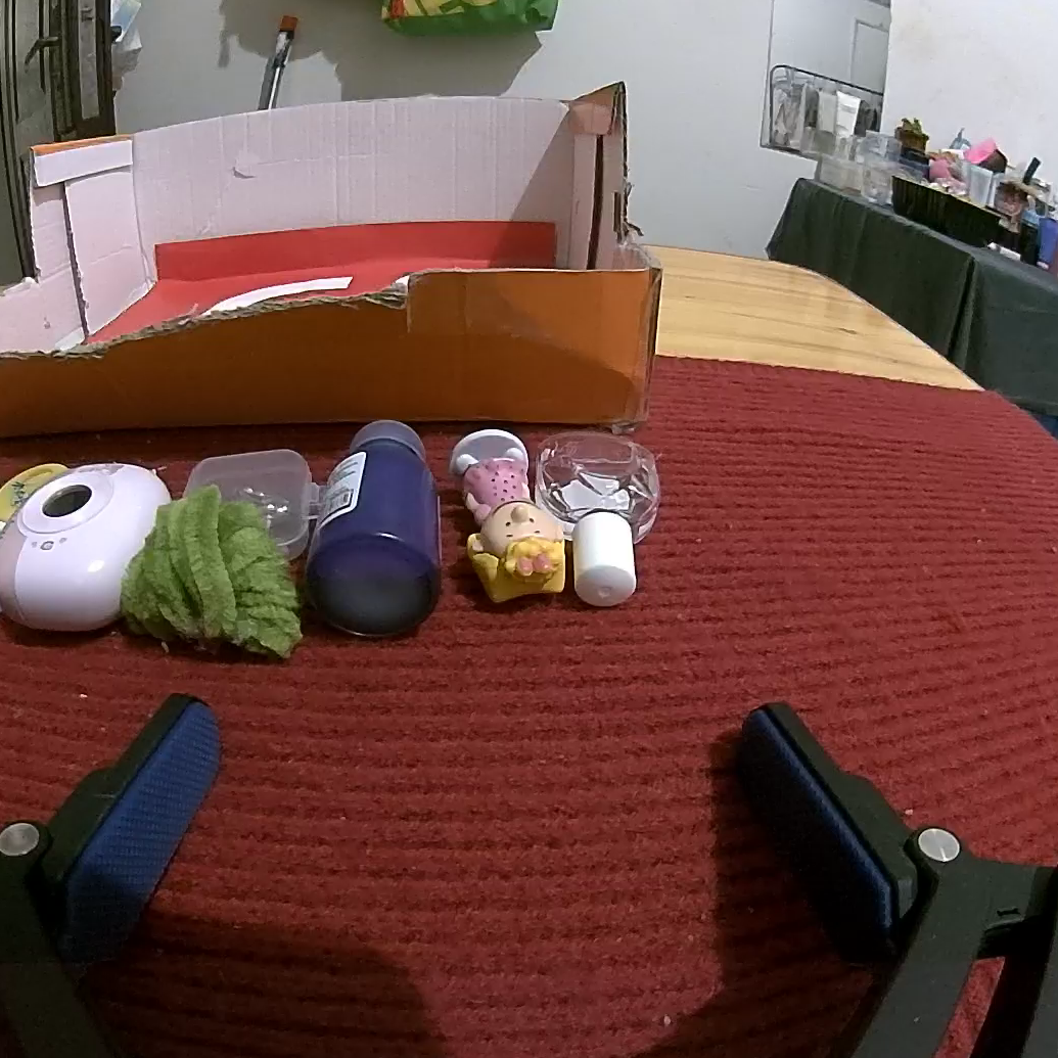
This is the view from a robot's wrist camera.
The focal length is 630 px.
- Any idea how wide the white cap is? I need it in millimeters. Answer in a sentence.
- The width of the white cap is 14 mm.
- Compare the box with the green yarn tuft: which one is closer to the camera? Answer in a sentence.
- Between the box and the green yarn tuft, the one closer to the camera is the green yarn tuft.
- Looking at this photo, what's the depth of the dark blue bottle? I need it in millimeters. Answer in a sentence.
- The range from the camera to the dark blue bottle is 118 mm.
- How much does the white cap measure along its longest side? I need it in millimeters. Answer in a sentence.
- The real-world length of the white cap comes to approximately 22 mm.
